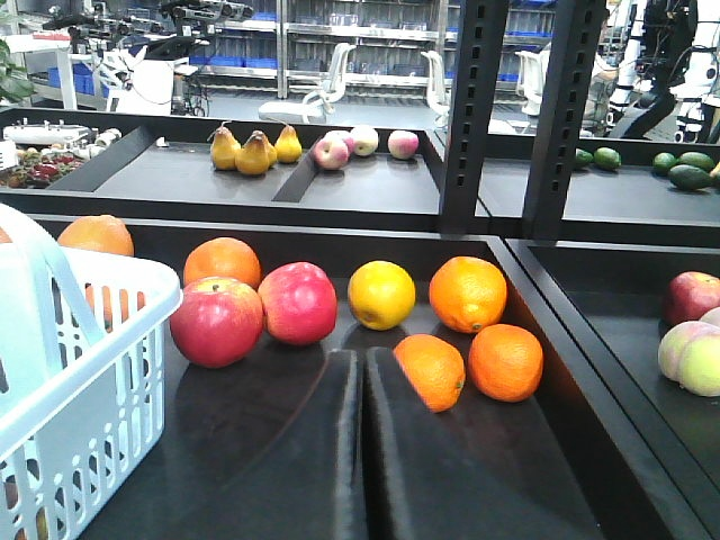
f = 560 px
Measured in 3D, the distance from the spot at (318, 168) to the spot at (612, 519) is 1.01 m.
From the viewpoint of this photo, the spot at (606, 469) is 0.44 m away.
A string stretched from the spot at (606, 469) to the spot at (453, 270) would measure 0.28 m.
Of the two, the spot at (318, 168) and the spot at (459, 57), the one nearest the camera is the spot at (459, 57).
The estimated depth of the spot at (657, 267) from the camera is 0.80 m.
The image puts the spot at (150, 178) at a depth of 1.17 m.
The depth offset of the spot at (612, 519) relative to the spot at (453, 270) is -0.23 m.
